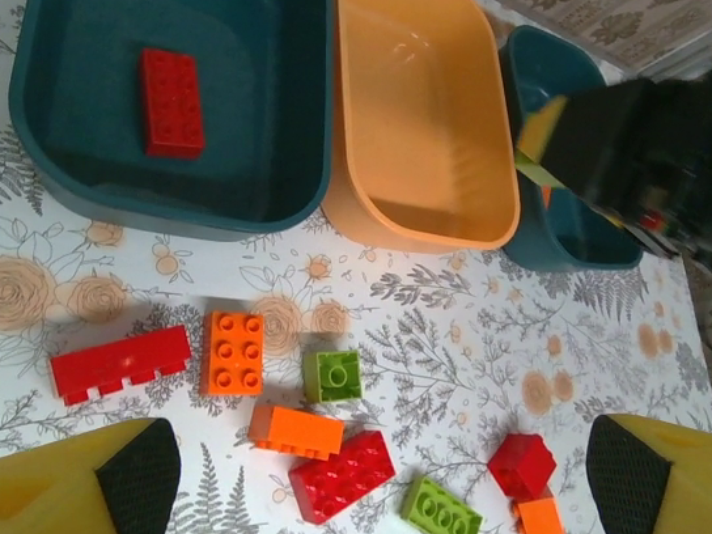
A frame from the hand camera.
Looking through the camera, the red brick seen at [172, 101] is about 31.3 cm away.
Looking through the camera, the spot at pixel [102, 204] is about 23.9 cm away.
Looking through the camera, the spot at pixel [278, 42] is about 38.6 cm away.
